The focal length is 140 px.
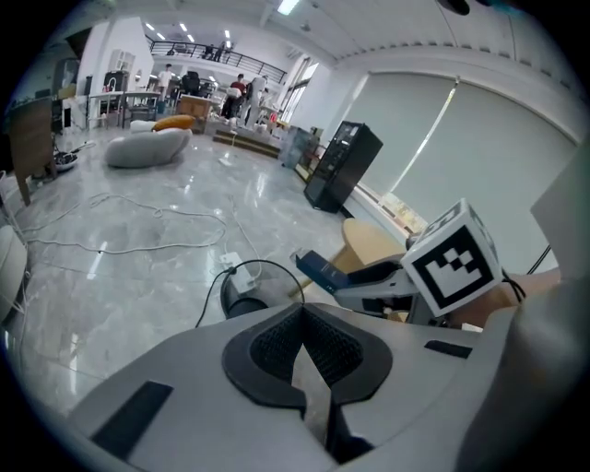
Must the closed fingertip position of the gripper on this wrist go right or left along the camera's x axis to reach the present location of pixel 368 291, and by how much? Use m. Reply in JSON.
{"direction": "right", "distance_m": 0.070}

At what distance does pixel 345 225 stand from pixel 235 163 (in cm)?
182.7

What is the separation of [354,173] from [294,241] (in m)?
1.072

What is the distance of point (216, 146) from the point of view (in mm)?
1961

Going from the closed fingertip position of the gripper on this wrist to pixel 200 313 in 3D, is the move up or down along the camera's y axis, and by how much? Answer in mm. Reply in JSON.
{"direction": "down", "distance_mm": 248}

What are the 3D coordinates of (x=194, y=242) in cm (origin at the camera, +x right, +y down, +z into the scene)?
(-54.6, 4.4, 62.2)

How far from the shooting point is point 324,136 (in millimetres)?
2412

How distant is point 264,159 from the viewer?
8.009ft

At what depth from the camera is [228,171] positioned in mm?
1384

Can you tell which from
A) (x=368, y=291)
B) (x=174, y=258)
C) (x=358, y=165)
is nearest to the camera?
(x=368, y=291)

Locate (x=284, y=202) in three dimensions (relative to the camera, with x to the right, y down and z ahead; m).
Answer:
(-0.156, -0.332, 1.411)

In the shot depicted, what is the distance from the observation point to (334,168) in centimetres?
137.9

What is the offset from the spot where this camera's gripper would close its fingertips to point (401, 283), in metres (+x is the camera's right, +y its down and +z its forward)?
(0.096, -0.003, 0.010)

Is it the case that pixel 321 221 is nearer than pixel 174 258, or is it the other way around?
pixel 174 258

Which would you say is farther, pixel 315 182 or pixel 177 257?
pixel 315 182

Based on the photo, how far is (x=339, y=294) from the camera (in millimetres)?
177

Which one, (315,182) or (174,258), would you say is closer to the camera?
(174,258)

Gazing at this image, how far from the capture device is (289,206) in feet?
4.562

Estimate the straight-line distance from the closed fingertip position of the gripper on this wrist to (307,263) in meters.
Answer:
0.108

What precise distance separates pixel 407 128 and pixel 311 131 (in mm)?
1877

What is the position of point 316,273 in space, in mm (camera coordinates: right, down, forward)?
(27, 61, 213)

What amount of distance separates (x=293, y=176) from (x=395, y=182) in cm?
158.9

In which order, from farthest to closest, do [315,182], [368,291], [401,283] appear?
[315,182], [368,291], [401,283]

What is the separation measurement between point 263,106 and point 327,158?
291.3 cm

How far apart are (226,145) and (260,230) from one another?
7.829ft

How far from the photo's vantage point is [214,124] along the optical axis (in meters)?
2.330

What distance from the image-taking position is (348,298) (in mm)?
163
